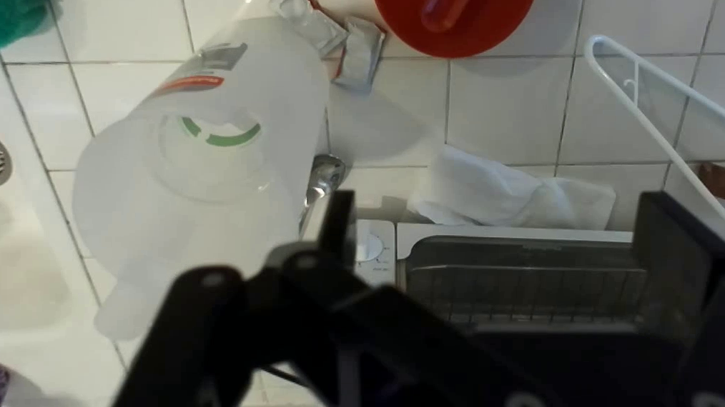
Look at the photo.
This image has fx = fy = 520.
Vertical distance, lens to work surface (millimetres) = 441
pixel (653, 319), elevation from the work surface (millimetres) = 88
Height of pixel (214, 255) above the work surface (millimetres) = 170
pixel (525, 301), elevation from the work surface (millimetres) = 71
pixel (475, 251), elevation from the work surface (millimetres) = 53
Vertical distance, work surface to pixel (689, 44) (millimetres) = 0
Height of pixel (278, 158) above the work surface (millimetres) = 148
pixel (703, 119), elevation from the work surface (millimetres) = 0
